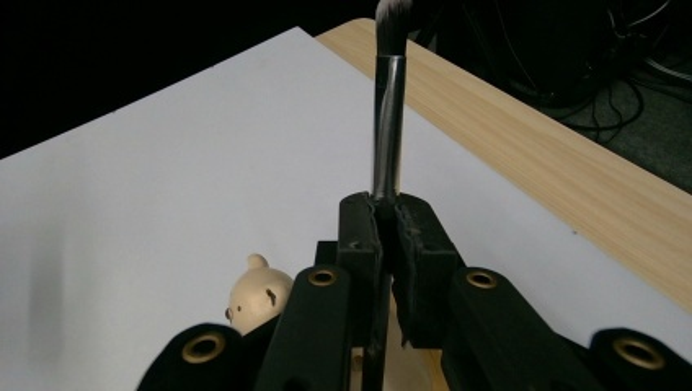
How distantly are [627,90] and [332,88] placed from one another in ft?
4.44

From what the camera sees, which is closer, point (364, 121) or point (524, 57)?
point (364, 121)

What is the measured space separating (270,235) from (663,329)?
0.784ft

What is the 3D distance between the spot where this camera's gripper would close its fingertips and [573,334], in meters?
0.15

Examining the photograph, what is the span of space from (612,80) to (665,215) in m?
1.29

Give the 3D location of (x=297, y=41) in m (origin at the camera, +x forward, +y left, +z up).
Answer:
(0.440, 0.059, 0.192)

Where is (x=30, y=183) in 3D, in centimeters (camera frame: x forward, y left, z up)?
(35.3, 31.6, 1.2)

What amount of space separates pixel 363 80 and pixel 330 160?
0.11 m

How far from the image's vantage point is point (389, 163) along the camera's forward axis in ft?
0.32

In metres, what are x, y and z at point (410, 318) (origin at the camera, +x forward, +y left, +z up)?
(0.077, -0.014, -0.027)

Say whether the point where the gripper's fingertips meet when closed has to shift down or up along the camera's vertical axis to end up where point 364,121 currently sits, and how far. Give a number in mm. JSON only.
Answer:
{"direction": "up", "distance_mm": 75}

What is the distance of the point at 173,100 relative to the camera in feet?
1.33

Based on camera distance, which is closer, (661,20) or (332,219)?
(332,219)

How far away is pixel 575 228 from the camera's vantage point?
0.25 m

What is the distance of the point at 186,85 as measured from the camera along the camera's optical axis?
422 mm

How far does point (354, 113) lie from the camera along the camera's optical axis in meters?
0.34

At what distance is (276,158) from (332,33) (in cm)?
25.6

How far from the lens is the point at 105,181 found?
1.106 feet

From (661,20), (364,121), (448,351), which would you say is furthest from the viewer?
(661,20)

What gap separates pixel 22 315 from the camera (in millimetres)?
258

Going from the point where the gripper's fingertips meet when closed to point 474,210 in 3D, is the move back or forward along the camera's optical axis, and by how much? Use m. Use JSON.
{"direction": "forward", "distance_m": 0.135}

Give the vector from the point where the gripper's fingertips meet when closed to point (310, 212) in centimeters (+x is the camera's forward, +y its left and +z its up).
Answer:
(15.9, 3.5, -0.7)

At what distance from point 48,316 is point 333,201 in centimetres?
22.2

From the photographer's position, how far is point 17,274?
11.15 inches

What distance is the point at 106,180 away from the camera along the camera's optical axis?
13.30 inches

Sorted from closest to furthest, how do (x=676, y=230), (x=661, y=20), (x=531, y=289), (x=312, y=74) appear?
(x=531, y=289) < (x=676, y=230) < (x=312, y=74) < (x=661, y=20)

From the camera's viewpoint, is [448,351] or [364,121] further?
[364,121]
